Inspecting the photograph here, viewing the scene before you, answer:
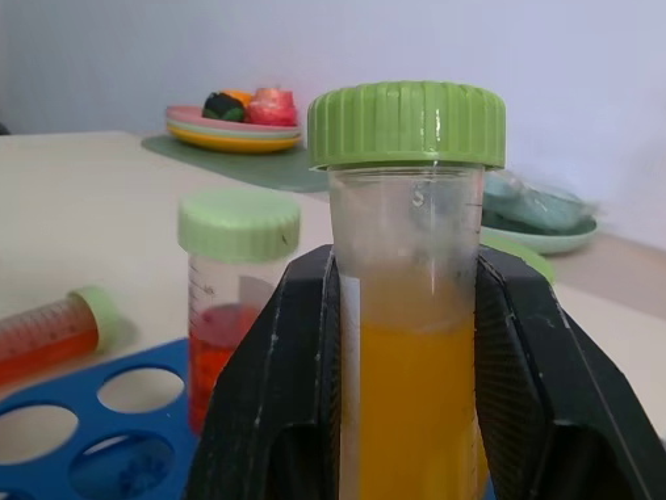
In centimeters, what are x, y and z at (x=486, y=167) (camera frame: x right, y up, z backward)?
(2.5, 1.3, -8.2)

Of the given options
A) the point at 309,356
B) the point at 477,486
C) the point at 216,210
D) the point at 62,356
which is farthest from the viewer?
the point at 62,356

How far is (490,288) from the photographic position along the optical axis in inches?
3.14

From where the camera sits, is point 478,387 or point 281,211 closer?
point 478,387

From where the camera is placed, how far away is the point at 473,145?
76mm

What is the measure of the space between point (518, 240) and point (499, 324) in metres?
0.43

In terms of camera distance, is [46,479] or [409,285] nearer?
[409,285]

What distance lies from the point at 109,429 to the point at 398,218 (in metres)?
0.13

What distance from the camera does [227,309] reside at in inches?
5.84

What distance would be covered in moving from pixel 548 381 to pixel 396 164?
0.04m

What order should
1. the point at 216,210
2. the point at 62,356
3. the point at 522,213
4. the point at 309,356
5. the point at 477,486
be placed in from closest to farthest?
1. the point at 309,356
2. the point at 477,486
3. the point at 216,210
4. the point at 62,356
5. the point at 522,213

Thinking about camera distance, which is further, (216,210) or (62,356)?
(62,356)

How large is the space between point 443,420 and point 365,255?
31mm

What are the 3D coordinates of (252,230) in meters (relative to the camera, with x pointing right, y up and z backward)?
(-0.021, 0.005, -0.138)

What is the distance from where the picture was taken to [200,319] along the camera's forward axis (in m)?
0.15

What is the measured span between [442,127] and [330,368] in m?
0.04

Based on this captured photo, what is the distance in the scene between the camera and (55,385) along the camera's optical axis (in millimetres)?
179

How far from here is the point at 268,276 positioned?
14.3 centimetres

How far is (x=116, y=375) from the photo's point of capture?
7.54 inches

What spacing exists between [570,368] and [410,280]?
0.03 metres

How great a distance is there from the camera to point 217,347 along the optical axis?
0.15 meters

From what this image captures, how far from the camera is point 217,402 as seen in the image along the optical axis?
2.43 inches

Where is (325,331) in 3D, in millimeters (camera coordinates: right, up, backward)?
(-1, -11, -71)
